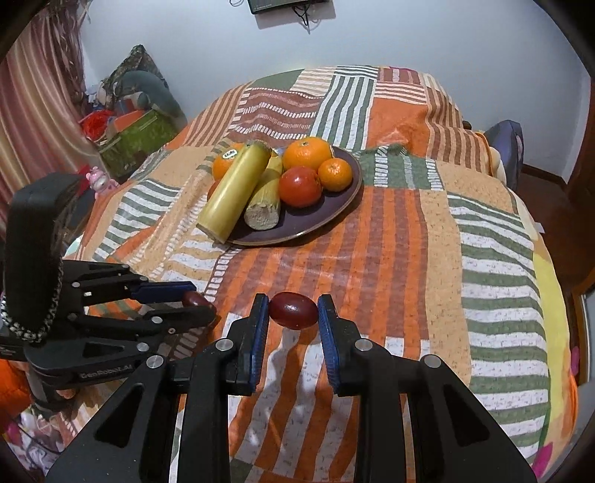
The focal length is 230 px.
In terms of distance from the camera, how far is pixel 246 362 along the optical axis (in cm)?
7.2

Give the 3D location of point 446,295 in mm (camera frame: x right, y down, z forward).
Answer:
(125, 40, 151)

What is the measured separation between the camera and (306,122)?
1.286 ft

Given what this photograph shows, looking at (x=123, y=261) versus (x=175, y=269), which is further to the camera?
(x=123, y=261)

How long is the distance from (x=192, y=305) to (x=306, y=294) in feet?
0.31

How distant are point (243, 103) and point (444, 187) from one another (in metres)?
0.44

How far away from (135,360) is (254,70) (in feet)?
4.68

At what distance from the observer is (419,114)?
303 millimetres

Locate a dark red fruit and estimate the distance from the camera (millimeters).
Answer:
(293, 310), 116 millimeters

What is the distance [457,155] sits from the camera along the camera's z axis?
0.953 feet

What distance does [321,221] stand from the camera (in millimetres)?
207

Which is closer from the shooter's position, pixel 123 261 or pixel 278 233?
pixel 278 233

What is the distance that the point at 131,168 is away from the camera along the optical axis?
121.2 centimetres

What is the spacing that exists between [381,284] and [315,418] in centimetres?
11.2

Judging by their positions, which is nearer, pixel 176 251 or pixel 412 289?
pixel 412 289

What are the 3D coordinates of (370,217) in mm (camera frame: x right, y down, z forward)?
(76, -28, 209)

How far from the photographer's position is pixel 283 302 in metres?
0.12

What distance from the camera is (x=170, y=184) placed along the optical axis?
1.250 feet
